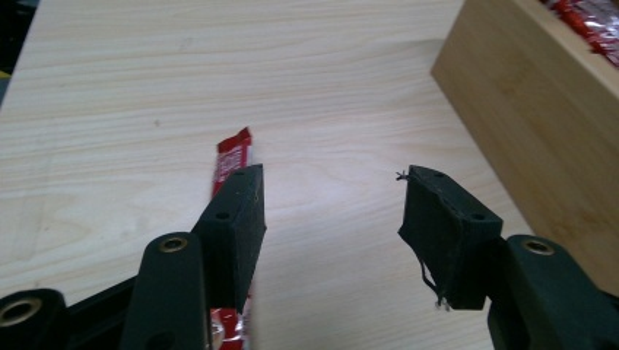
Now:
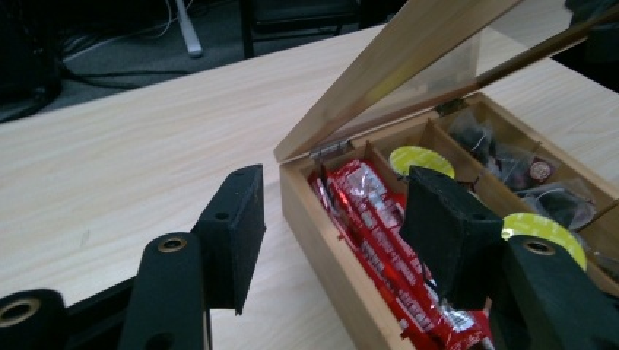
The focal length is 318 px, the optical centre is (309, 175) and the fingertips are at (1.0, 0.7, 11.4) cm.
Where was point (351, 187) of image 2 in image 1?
[586, 14]
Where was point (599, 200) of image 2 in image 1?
out of view
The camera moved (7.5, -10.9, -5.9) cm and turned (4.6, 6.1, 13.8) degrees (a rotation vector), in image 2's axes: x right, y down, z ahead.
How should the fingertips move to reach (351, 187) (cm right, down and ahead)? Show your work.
Same point in image 1: (586, 14)
Lens distortion: small
Without the rotation = (586, 14) rotated by (-4.6, -6.1, -13.8) degrees = (485, 5)
Parallax in y = 5 − 187 = -182 px
Pixels from centre = 5 − 175 = -170 px
Depth = (focal length × move down − pixels from centre × move ahead) / parallax = (318 × (-10.9) − (-170) × (-5.9)) / (-182) = (-3466.2 − 1003) / (-182) = -4469.2 / (-182) = 24.6 cm
Right of the camera = (x − centre x) × depth / focal length = (351 − 309) × 24.6 / 318 = 3.2 cm
Down from the camera = (y − centre y) × depth / focal length = (187 − 175) × 24.6 / 318 = 0.9 cm
Offset = (right, down, depth) − fingertips = (3.2, 0.9, 24.6) − (1.0, 0.7, 11.4) = (2.2, 0.2, 13.2) cm
Would closing now pinch that exact spot? no
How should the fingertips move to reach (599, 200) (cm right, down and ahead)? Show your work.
Same point in image 1: out of view, so can't triangulate
Estimated depth ≈ 25.2 cm
Right of the camera ≈ 23.2 cm
Down from the camera ≈ 2.0 cm
Offset = (right, down, depth) − fingertips = (23.2, 2.0, 25.2) − (1.0, 0.7, 11.4) = (22.2, 1.3, 13.8) cm
Would closing now pinch that exact spot? no
